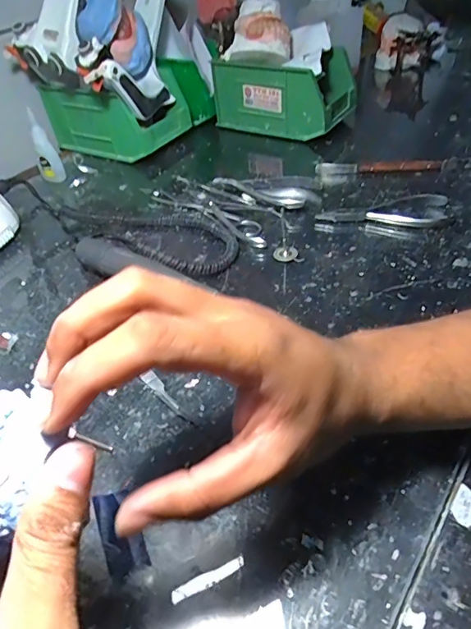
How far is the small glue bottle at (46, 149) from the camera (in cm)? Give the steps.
Opposite edges: (28, 107), (56, 183)
True span ≈ 9.7 cm
Apparent span = sqrt((56 - 28)^2 + (183 - 107)^2) = 81 px
Focal length ≈ 460 px
Depth = focal length * true span / apparent span = 460 * 9.7 / 81 = 55.1 cm
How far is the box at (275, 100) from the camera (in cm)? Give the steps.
Opposite edges: (214, 104), (356, 91)
True span ≈ 19.1 cm
Apparent span = sqrt((356 - 214)^2 + (104 - 91)^2) = 143 px
Depth = focal length * true span / apparent span = 460 * 19.1 / 143 = 61.4 cm
